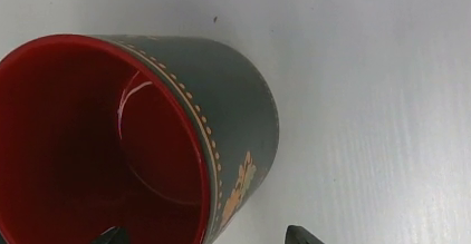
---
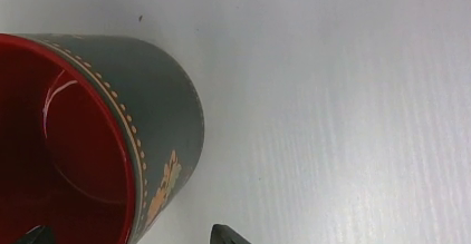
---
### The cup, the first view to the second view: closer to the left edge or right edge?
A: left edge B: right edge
A

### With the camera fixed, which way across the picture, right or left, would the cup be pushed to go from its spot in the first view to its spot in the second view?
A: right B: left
B

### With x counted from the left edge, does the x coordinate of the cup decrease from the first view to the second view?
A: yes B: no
A

